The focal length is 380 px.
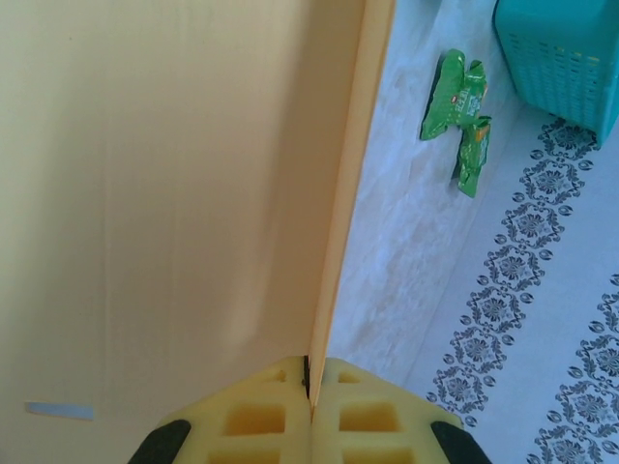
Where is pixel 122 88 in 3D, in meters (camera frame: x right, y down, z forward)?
(-0.064, -0.051, 0.130)

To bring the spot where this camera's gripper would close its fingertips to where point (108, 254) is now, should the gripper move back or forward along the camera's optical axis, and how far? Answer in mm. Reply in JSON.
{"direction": "forward", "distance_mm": 53}

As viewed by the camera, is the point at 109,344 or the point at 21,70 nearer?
the point at 21,70

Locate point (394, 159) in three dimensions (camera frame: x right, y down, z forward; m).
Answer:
(0.064, -0.058, 0.287)

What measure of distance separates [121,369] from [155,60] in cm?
12.6

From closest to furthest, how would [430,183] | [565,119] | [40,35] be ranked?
1. [40,35]
2. [430,183]
3. [565,119]

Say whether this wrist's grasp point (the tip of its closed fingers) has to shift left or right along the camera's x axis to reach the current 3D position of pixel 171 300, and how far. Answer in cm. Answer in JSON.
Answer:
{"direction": "left", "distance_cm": 6.3}

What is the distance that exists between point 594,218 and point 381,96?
1.208ft

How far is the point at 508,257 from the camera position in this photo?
49.8cm

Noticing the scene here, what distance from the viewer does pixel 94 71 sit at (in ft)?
0.402

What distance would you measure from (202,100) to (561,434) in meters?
0.534

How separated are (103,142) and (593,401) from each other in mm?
546

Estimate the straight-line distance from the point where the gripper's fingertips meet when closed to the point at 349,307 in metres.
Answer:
0.229

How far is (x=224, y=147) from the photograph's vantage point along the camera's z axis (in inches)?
6.53

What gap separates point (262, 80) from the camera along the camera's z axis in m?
0.169

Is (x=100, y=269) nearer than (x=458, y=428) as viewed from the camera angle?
No

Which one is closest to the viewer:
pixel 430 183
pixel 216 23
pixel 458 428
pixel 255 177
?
pixel 458 428

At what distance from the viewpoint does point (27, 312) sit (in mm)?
132

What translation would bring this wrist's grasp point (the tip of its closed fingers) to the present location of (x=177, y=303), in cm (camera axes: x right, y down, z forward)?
(-6.2, -0.4, 8.2)

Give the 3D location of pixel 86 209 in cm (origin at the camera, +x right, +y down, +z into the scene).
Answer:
(-8.0, -1.0, 13.6)

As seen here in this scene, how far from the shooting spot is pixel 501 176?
51.3 centimetres

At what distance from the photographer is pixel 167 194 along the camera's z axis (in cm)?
15.4

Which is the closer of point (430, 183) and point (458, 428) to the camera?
point (458, 428)

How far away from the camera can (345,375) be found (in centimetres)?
8.1

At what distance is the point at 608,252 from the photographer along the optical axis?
0.441 metres

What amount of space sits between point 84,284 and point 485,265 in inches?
19.28

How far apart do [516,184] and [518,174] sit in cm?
1.3
